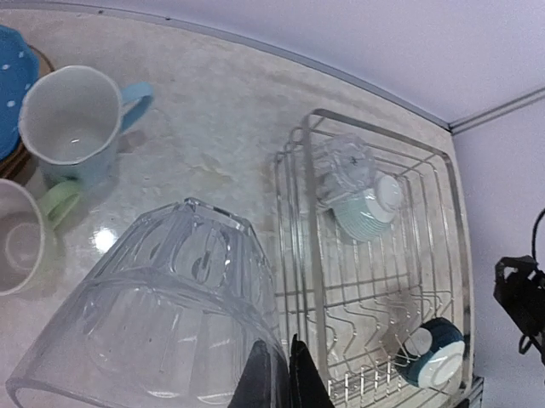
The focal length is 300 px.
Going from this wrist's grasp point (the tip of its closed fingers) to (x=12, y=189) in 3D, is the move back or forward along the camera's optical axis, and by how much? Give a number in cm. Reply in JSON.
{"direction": "forward", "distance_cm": 6.3}

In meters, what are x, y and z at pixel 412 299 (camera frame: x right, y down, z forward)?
(0.249, 0.170, 0.482)

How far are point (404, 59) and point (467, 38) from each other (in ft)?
0.448

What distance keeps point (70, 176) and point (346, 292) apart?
36.5 centimetres

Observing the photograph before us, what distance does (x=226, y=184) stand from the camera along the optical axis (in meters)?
0.351

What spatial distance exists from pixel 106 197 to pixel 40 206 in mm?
110

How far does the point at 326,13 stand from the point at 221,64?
18.4cm

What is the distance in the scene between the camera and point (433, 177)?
1.981ft

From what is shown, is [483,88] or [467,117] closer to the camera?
[483,88]

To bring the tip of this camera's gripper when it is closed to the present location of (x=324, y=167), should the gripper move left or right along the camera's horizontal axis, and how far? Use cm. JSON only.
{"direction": "right", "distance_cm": 5.1}

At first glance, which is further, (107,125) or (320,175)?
(320,175)

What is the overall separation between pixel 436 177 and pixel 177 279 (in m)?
0.579

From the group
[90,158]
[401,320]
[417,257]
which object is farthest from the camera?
[417,257]

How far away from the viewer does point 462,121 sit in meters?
0.728

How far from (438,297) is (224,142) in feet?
1.651

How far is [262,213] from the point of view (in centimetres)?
36.7

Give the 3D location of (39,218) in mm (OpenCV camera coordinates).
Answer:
(-158, 9, 161)

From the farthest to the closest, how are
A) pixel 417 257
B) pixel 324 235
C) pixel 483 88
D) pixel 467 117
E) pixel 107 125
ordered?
pixel 467 117, pixel 483 88, pixel 417 257, pixel 324 235, pixel 107 125

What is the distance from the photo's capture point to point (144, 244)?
0.288m

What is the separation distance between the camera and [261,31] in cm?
43.6

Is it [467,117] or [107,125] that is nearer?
[107,125]

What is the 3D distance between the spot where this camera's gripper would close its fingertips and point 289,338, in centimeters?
27.7

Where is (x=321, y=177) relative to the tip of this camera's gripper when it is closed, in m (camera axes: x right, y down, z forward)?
(0.049, -0.079, 0.217)

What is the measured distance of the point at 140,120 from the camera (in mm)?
313

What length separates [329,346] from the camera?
37.4 cm

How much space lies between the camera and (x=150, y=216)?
0.298 meters

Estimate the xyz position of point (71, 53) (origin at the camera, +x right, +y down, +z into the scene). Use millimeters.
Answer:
(-247, -186, 278)
